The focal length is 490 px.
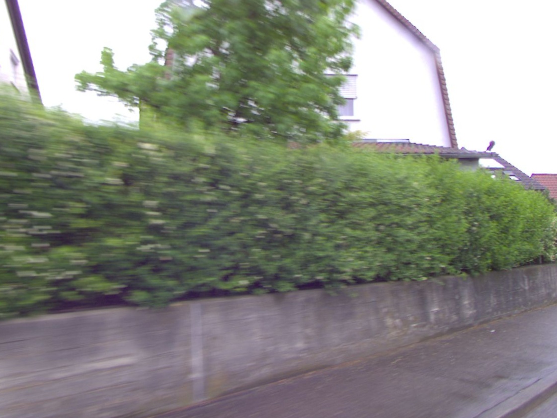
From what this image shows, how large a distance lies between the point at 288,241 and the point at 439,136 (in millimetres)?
12651

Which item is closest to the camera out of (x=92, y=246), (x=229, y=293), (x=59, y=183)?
(x=59, y=183)

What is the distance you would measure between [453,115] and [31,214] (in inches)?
607

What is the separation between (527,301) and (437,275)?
390cm

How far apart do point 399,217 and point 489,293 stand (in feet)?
11.8

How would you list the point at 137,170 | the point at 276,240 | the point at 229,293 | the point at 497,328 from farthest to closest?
1. the point at 497,328
2. the point at 276,240
3. the point at 229,293
4. the point at 137,170

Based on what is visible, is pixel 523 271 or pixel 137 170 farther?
pixel 523 271

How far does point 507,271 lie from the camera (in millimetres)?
9931

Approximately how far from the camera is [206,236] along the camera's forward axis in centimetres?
421

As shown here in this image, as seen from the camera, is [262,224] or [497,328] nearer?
[262,224]

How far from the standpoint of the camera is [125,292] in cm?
393

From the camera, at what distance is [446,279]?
8.05m

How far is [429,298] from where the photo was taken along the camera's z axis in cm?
754

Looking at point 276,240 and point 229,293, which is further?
point 276,240

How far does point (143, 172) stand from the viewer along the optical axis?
3783 millimetres

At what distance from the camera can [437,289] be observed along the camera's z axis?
776cm

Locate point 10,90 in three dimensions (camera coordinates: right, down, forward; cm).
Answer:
(-187, -81, 325)

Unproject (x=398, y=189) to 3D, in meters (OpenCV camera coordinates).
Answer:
(1.38, -0.22, 6.18)

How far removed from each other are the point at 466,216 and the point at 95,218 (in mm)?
6412

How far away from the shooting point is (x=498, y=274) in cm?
966

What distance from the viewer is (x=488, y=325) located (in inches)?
341

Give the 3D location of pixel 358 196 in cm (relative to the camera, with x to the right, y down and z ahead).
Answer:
(87, -13, 575)

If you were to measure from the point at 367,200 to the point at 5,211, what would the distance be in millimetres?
4109
